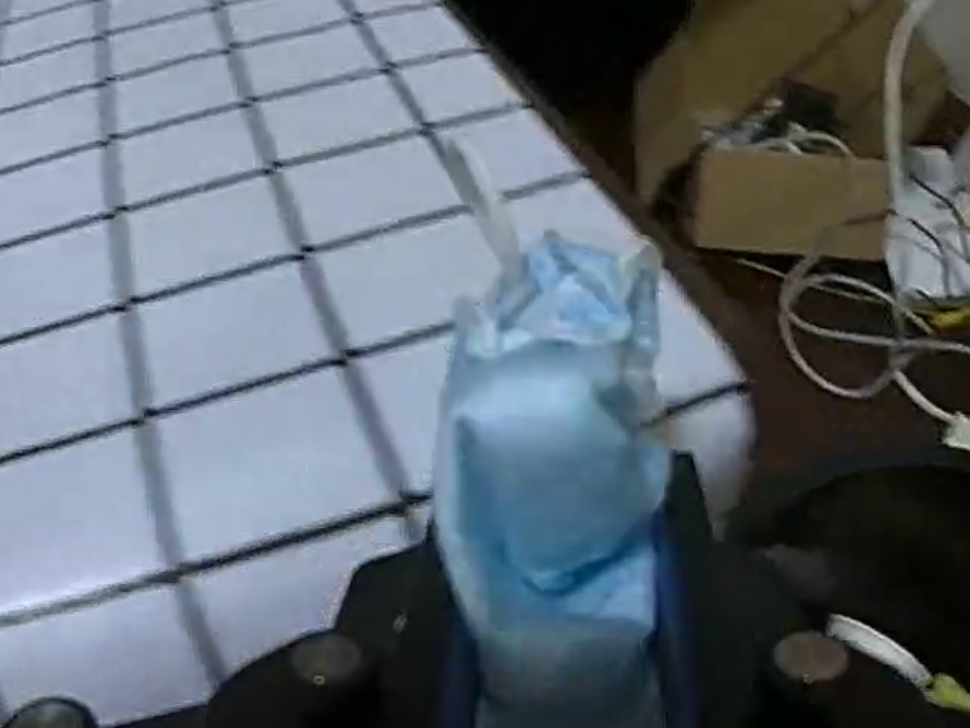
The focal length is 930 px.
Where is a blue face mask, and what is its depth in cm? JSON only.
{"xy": [554, 471], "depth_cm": 9.5}
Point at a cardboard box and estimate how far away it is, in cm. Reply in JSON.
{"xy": [763, 6], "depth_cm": 102.1}
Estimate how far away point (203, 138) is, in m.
0.258
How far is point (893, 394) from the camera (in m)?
0.778
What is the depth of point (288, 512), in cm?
16.5
